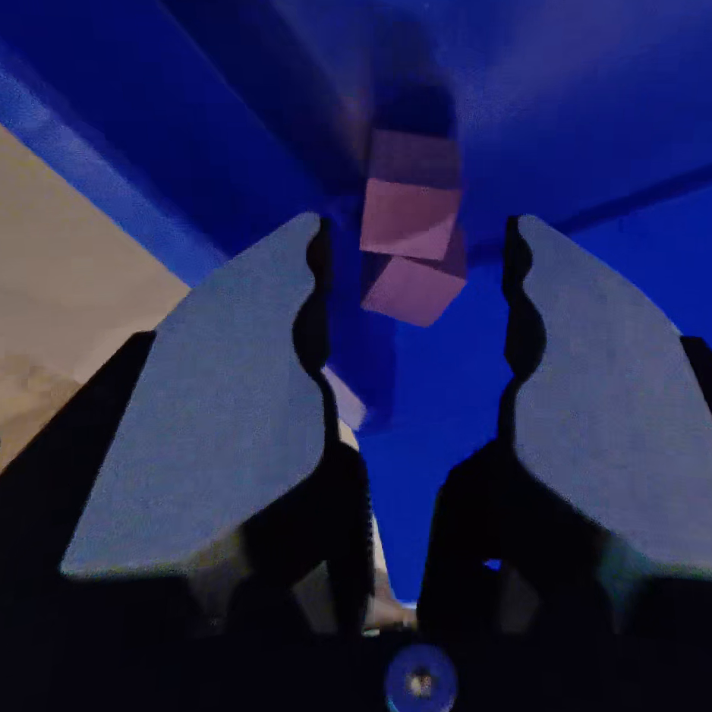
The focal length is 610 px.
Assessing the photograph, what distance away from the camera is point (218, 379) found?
89 mm

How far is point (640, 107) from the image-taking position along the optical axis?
0.506 feet

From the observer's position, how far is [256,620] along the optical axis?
0.06 m

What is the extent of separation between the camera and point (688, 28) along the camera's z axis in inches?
5.32

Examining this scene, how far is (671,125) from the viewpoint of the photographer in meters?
0.16

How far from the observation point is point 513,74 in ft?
0.49

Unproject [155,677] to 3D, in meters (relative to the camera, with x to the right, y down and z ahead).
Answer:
(-0.016, 0.025, 0.057)

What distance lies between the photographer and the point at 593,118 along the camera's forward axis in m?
0.16

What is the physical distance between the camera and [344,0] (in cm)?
13.9

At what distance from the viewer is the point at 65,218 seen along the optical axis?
208 millimetres
